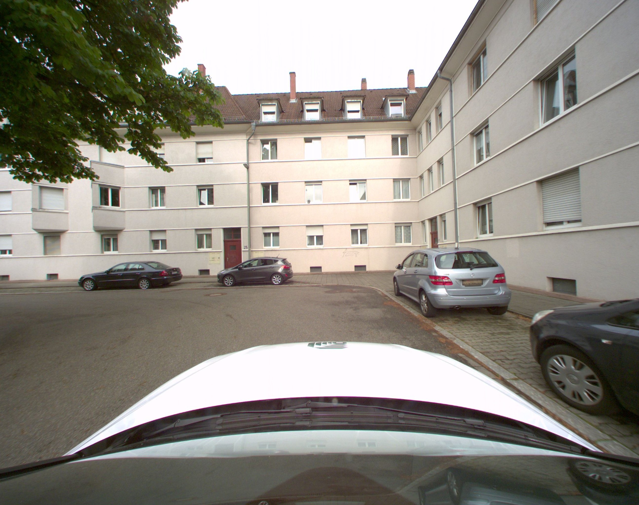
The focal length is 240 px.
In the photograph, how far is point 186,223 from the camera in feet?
54.1

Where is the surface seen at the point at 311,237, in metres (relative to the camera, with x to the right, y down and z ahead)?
(-0.84, -0.94, 16.79)

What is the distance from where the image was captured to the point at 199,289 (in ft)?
37.9

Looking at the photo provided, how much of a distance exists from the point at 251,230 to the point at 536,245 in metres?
14.7

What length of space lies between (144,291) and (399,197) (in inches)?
619

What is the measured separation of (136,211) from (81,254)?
4.84 metres

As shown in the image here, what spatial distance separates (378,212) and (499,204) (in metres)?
8.19

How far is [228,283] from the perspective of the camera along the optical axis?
40.8ft

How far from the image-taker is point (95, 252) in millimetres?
16581

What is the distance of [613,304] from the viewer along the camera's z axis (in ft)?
6.56

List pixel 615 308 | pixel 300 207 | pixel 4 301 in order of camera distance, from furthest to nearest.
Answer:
pixel 300 207 → pixel 4 301 → pixel 615 308

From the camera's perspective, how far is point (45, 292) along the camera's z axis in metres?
12.3

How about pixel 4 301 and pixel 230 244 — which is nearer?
pixel 4 301

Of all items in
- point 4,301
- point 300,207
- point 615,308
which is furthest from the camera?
point 300,207

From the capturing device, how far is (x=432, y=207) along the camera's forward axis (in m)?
14.1

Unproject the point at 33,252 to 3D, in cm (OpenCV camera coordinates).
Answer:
(-2018, 11, 1664)

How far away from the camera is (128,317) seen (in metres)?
6.21

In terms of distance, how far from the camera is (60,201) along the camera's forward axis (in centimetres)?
1652

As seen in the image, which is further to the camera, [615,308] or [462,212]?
[462,212]

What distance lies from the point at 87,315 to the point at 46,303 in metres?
4.51

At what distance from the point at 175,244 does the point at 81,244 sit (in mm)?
6661

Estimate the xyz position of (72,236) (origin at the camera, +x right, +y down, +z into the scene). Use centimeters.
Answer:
(-1753, -102, 1666)

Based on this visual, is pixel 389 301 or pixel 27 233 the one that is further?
pixel 27 233
